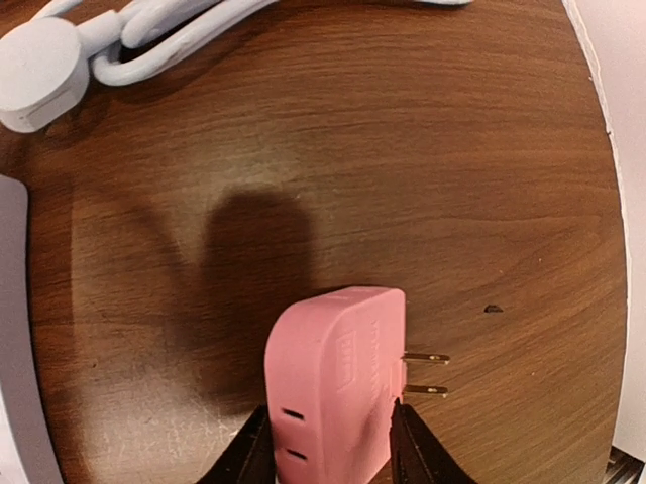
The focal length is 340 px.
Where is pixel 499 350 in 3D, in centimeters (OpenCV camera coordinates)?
(7.8, 5.1, 13.8)

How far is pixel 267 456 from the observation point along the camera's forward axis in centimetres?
7.9

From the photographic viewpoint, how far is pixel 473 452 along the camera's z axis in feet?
0.451

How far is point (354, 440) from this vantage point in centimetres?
8.4

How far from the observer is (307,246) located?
118mm

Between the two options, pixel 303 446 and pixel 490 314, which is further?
pixel 490 314

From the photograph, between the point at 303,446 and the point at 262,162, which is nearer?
the point at 303,446

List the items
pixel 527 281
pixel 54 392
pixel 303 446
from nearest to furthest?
1. pixel 303 446
2. pixel 54 392
3. pixel 527 281

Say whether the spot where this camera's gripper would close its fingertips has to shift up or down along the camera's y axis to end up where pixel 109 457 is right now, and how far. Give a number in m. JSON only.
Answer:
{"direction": "down", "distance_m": 0.035}

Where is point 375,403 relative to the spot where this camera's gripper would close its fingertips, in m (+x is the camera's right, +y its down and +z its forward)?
(0.013, -0.006, 0.001)

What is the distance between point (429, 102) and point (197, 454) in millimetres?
169

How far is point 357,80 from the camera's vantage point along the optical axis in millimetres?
121

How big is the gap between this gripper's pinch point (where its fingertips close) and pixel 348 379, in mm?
21

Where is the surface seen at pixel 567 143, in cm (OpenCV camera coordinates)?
(12.8, -5.2, 14.7)

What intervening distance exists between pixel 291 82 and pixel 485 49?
0.097 meters

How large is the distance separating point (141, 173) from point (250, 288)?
0.056 m

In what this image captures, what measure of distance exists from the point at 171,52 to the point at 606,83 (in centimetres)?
25.0

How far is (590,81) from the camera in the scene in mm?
155

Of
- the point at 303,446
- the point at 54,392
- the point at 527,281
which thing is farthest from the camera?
the point at 527,281

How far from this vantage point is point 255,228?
11.4 centimetres

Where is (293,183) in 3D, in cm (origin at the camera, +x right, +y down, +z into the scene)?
(-1.2, -2.0, 11.7)

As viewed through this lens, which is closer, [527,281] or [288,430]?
[288,430]

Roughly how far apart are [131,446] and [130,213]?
0.301ft

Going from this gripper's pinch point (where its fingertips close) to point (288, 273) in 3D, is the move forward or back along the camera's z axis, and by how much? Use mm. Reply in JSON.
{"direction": "forward", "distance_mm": 25}

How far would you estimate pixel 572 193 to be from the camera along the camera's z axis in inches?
5.83

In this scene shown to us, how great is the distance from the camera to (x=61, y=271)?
3.87 inches
